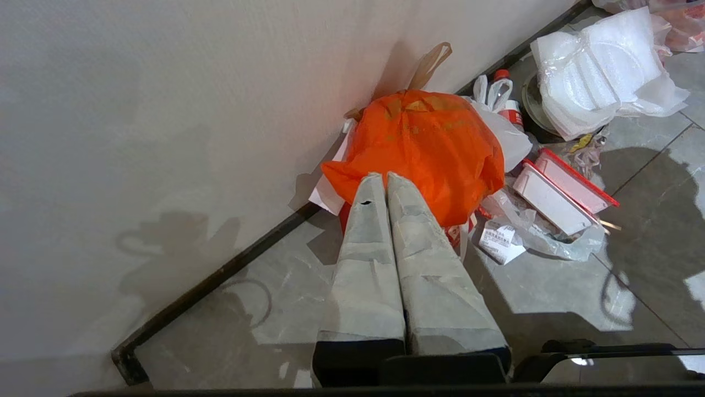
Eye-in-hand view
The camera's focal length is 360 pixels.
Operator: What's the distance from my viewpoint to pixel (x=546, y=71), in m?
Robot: around 0.713m
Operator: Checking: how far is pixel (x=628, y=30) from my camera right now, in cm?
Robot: around 70.0cm
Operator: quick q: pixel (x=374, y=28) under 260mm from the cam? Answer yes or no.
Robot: no
